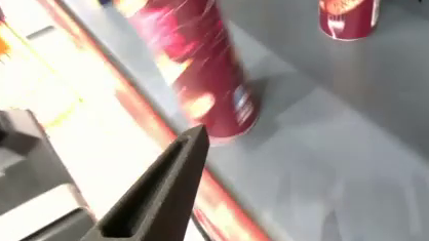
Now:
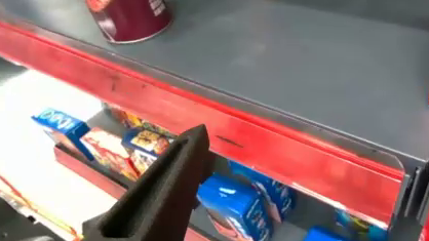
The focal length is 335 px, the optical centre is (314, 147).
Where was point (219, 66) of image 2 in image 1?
[292, 209]
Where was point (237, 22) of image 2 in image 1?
[320, 143]
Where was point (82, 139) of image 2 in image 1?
hidden
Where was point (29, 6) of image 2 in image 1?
[134, 54]
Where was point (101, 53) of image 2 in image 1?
hidden
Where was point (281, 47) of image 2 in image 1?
[357, 202]
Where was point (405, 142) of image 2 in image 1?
out of view
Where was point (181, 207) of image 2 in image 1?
on the gripper
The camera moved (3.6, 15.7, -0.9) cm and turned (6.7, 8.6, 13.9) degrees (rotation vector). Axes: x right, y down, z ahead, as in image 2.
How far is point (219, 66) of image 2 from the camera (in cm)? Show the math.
In image 1: (292, 209)
Lens distortion: small
Corrected for the turn = (292, 209) rotated by (-6.7, -8.6, -13.9) degrees = (261, 262)
Shift in y = 262 - 66 = 196 px
Pixels from centre = 262 - 147 = 115 px
Depth = (focal length * move down - pixels from centre * move ahead) / shift = (335 * 15.7 - 115 * (-0.9)) / 196 = (5259.5 - (-103.5)) / 196 = 5363 / 196 = 27.4 cm
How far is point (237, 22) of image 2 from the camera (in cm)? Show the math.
In image 1: (320, 143)
Lens distortion: small
Corrected for the turn = (320, 143) rotated by (-6.7, -8.6, -13.9) degrees = (273, 187)
Shift in y = 187 - 22 = 165 px
Pixels from centre = 187 - 147 = 40 px
Depth = (focal length * move down - pixels from centre * move ahead) / shift = (335 * 15.7 - 40 * (-0.9)) / 165 = (5259.5 - (-36)) / 165 = 5295.5 / 165 = 32.1 cm
